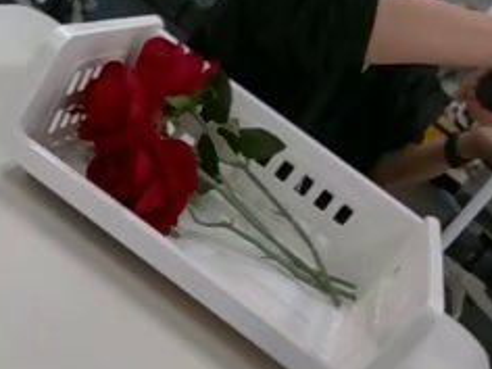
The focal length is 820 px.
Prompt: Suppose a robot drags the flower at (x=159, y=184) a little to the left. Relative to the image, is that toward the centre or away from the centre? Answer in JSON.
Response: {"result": "away from the centre"}

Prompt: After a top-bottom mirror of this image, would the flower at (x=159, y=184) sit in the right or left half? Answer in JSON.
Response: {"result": "left"}

